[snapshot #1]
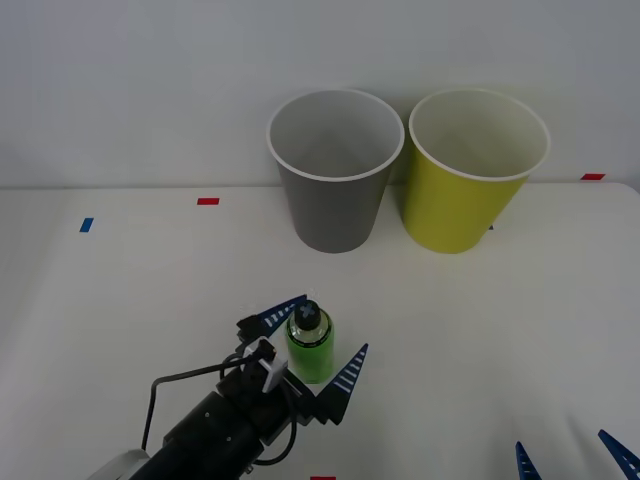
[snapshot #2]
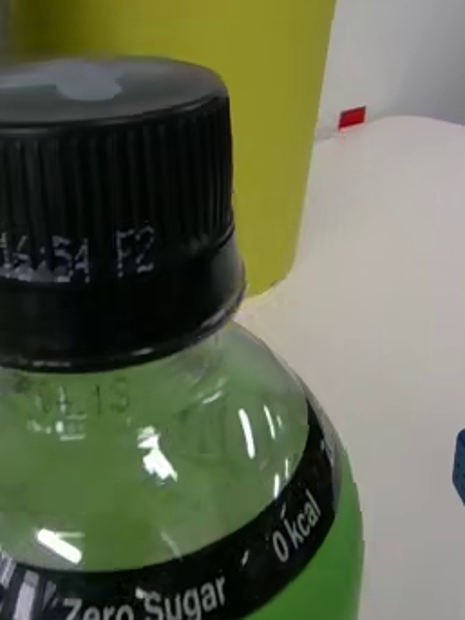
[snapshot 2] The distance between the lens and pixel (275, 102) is 38 cm.
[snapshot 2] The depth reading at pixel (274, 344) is 40 cm.
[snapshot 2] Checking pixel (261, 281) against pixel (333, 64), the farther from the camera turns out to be pixel (333, 64).
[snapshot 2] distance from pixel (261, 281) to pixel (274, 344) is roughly 6 cm
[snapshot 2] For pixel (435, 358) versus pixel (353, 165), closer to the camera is pixel (435, 358).
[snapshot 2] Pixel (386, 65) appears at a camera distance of 73 cm.
